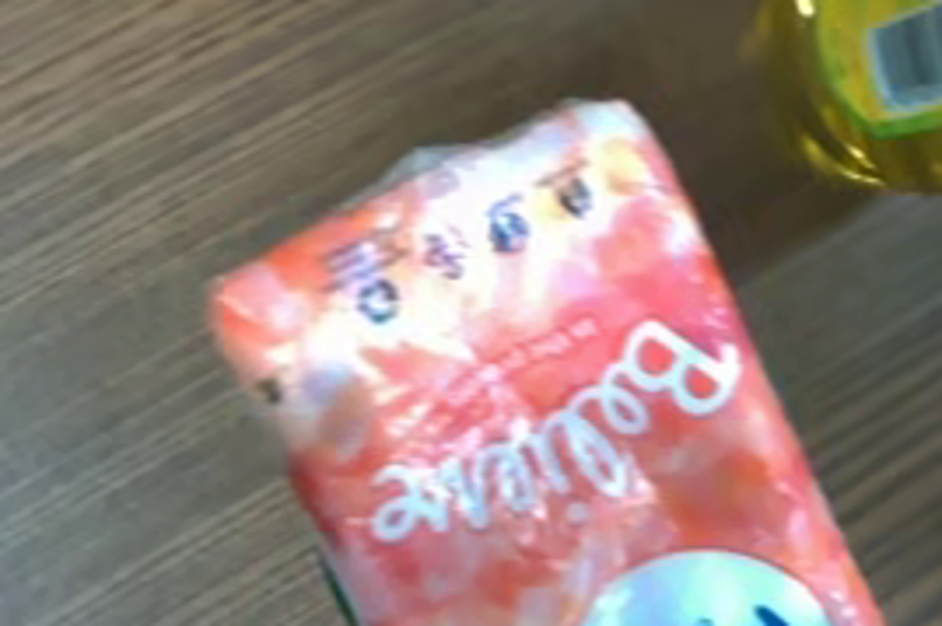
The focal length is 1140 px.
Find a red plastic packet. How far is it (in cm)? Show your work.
Location: (492, 351)
Opposite edges: (338, 576), (760, 379)
Span in pixels = √((760 − 338)² + (576 − 379)²) = 466 px
Actual span ≈ 5.1 cm
Distance = focal length × actual span ÷ span in pixels = 1140 × 5.1 ÷ 466 = 12.5 cm
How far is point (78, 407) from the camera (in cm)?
22.4
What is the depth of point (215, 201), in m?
0.23
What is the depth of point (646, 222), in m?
0.12
